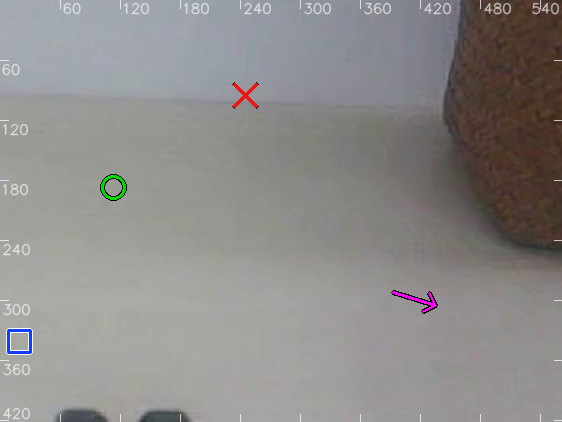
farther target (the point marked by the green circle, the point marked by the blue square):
The point marked by the green circle.
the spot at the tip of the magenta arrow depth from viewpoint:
20 inches.
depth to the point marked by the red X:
28 inches.
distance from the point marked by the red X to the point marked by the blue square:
13 inches.
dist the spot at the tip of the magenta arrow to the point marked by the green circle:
8 inches.
